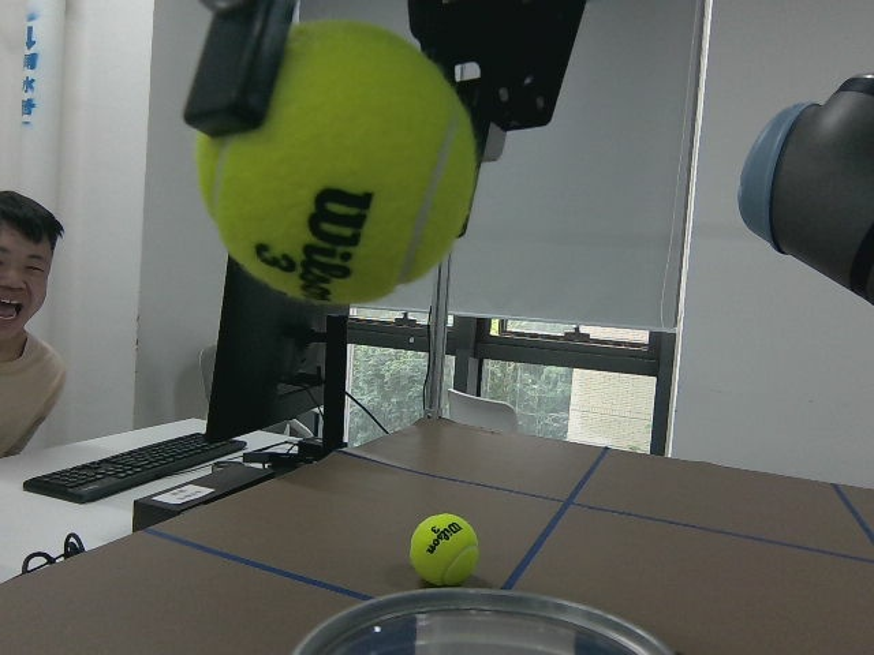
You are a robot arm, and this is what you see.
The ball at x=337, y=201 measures 0.065 meters across.
